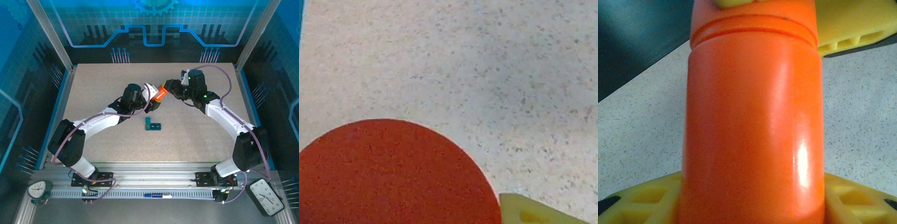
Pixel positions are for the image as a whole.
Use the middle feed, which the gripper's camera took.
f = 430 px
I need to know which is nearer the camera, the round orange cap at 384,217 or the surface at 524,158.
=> The round orange cap at 384,217.
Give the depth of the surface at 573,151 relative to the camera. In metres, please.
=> 0.327 m.
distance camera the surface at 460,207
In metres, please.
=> 0.087 m.
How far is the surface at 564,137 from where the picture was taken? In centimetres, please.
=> 33.2 cm.
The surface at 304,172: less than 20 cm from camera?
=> Yes.
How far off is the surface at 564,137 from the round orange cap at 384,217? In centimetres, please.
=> 26.5 cm.
